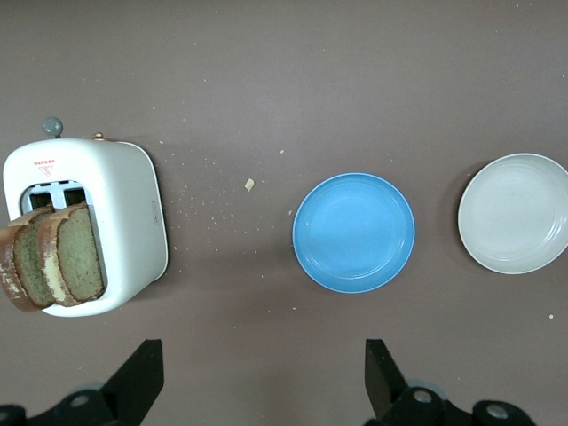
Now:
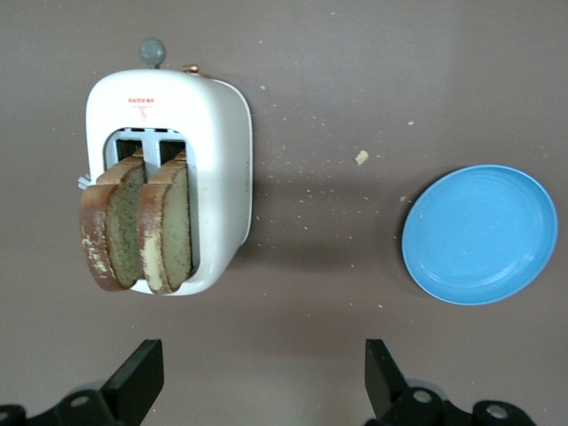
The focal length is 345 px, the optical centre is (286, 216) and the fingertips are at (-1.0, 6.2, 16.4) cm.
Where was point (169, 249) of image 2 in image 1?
[71, 268]
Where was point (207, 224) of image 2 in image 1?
[109, 249]
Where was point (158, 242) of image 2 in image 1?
[55, 260]
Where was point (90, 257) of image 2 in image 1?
[4, 282]
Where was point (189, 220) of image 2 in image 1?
[95, 249]
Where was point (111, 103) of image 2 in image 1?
[21, 167]
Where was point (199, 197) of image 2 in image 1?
[99, 228]
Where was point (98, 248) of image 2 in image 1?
[10, 272]
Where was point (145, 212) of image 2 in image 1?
[43, 239]
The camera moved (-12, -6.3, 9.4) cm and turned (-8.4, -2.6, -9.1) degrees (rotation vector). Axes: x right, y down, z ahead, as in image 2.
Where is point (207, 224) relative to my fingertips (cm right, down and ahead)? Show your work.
In image 1: (109, 249)
Lens distortion: small
Without the rotation = (109, 249) rotated by (8.4, 2.6, 9.1) degrees = (129, 172)
Disparity in x = 129 - 207 = -78 px
Pixels from centre = 129 - 286 = -157 px
Depth = (focal length * move right - pixels from centre * move ahead) / disparity = (345 * (-12) - (-157) * 9.4) / (-78) = (-4140 - (-1475.8)) / (-78) = -2664.2 / (-78) = 34.2 cm
Right of the camera = (x - centre x) * depth / focal length = (207 - 286) * 34.2 / 345 = -7.8 cm
Down from the camera = (y - centre y) * depth / focal length = (224 - 216) * 34.2 / 345 = 0.8 cm
Offset = (right, down, depth) - fingertips = (-7.8, 0.8, 34.2) - (-1.0, 6.2, 16.4) = (-6.8, -5.4, 17.8) cm
Between the fingers? no
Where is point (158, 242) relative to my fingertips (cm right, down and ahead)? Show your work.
In image 1: (55, 260)
Lens distortion: small
Without the rotation = (55, 260) rotated by (8.4, 2.6, 9.1) degrees = (77, 174)
Disparity in x = 77 - 158 = -81 px
Pixels from centre = 77 - 286 = -209 px
Depth = (focal length * move right - pixels from centre * move ahead) / disparity = (345 * (-12) - (-209) * 9.4) / (-81) = (-4140 - (-1964.6)) / (-81) = -2175.4 / (-81) = 26.9 cm
Right of the camera = (x - centre x) * depth / focal length = (158 - 286) * 26.9 / 345 = -10.0 cm
Down from the camera = (y - centre y) * depth / focal length = (242 - 216) * 26.9 / 345 = 2.0 cm
Offset = (right, down, depth) - fingertips = (-10.0, 2.0, 26.9) - (-1.0, 6.2, 16.4) = (-9.0, -4.2, 10.5) cm
Between the fingers? no
